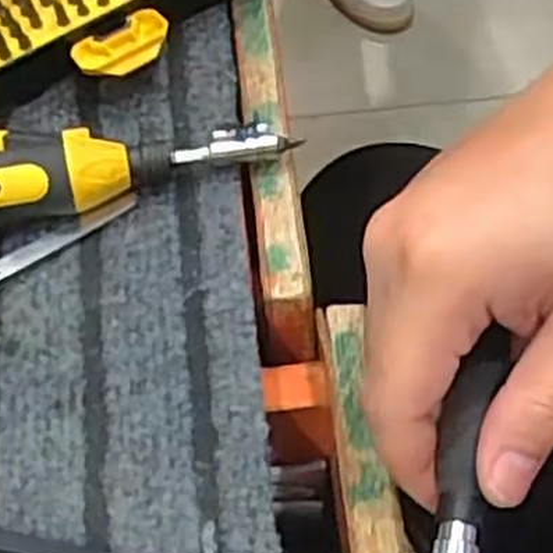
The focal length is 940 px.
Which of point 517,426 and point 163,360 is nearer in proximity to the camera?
point 517,426

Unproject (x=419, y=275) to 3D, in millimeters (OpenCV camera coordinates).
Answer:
(40, 0, 262)

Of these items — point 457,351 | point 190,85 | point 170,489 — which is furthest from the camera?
point 190,85

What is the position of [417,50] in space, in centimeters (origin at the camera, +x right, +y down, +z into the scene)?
(19.7, -31.5, 131.3)

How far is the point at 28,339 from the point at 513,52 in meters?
1.159

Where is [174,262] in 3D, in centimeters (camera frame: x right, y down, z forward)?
(-3.7, -0.5, 34.2)

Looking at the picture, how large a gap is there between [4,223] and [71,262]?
0.028 meters

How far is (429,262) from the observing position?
263 mm

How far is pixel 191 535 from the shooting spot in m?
0.297

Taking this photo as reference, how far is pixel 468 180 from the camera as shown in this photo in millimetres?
272

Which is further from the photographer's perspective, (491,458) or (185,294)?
(185,294)

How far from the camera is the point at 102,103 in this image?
377mm

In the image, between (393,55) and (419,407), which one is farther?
(393,55)

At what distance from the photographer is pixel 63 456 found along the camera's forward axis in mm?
310

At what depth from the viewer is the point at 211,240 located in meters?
0.346

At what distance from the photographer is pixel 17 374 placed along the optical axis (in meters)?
0.325

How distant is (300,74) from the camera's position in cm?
134.3

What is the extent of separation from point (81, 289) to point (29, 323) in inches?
0.84

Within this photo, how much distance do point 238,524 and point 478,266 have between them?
0.113 meters

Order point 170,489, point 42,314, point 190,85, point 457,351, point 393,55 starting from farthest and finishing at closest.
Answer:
point 393,55, point 190,85, point 42,314, point 170,489, point 457,351

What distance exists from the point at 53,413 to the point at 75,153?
9.1 centimetres

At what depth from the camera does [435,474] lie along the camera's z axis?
28.8 centimetres

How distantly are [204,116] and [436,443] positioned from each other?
0.162 meters
